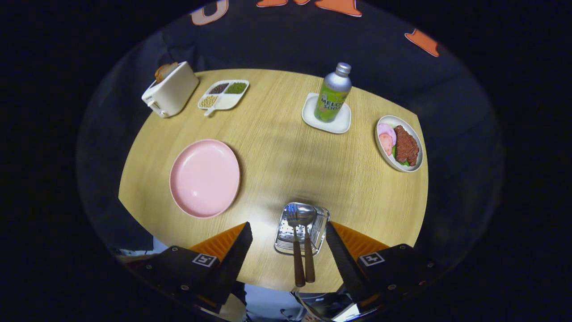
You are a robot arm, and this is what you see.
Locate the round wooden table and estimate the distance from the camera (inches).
column 286, row 147, 14 inches

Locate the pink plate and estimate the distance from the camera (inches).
column 204, row 178, 12 inches

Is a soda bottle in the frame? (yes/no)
Yes

